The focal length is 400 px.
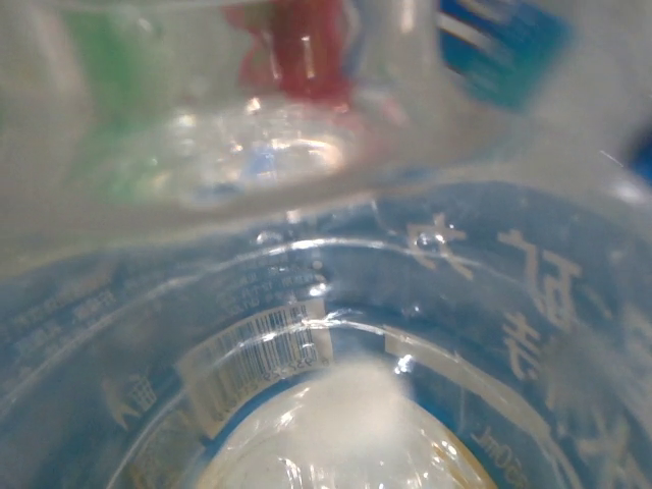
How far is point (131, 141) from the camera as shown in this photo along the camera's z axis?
0.746 ft

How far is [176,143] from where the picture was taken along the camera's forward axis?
0.739 ft

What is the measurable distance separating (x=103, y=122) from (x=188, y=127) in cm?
5.0

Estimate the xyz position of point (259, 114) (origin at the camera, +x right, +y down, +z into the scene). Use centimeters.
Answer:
(-3.7, -7.3, 22.0)

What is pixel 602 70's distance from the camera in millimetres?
130

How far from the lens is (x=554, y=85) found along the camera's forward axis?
13.8 cm

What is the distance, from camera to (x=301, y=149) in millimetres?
214

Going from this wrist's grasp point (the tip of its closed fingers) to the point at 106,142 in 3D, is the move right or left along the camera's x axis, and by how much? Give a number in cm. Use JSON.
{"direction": "left", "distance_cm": 12.6}

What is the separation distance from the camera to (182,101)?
224 mm

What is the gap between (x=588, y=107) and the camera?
13.5cm

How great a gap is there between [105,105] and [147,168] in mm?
43

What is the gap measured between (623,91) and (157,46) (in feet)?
0.700

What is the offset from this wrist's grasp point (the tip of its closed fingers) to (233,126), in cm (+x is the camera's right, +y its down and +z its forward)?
(-5.2, -10.3, 12.9)

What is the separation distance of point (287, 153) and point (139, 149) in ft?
0.285

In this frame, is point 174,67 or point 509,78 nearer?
point 509,78

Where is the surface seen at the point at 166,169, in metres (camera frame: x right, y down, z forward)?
(-0.090, -0.044, 0.225)

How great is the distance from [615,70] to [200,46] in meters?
0.188

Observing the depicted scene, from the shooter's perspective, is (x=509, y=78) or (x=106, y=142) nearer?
(x=509, y=78)

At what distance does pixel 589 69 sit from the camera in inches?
5.18

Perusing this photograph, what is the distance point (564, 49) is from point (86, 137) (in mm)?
235

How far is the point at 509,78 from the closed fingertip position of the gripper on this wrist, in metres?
0.130

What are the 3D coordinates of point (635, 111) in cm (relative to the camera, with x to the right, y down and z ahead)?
(10.1, -4.4, 12.9)

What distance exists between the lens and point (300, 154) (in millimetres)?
214
